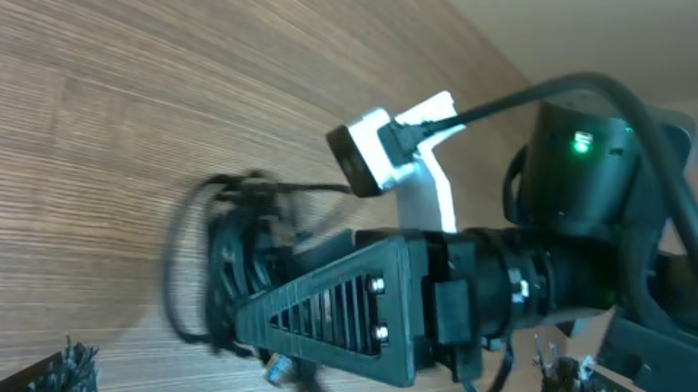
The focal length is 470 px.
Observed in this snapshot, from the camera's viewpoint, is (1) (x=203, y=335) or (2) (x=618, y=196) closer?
(2) (x=618, y=196)

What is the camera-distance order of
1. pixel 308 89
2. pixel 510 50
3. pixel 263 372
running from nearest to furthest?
pixel 263 372 → pixel 308 89 → pixel 510 50

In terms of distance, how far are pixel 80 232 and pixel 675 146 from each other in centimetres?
31.2

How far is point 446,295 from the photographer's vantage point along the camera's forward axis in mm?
204

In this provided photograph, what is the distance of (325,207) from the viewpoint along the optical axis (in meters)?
0.44

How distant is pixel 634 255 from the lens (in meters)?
0.23

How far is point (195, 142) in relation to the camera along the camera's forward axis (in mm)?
340

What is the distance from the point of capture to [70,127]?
0.27 meters

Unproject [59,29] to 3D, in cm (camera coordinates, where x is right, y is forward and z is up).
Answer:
(-17.3, 27.4, 9.9)

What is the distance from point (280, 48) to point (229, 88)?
7.2cm

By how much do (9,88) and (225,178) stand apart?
0.486ft

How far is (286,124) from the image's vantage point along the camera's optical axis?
1.343 feet

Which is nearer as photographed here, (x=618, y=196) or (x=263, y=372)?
(x=618, y=196)

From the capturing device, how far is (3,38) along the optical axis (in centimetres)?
25.1

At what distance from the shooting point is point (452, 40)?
0.66m

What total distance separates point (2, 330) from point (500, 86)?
0.72 m

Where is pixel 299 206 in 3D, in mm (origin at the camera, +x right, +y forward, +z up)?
(-44, 414, -9)

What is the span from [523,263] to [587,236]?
0.112 ft

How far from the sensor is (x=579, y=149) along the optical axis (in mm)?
224

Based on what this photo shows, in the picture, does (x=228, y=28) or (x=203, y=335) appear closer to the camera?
(x=203, y=335)

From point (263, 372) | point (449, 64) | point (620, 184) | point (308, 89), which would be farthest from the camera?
point (449, 64)

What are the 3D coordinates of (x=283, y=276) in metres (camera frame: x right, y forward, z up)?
(-0.035, 0.251, -0.043)

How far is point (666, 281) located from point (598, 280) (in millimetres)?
29
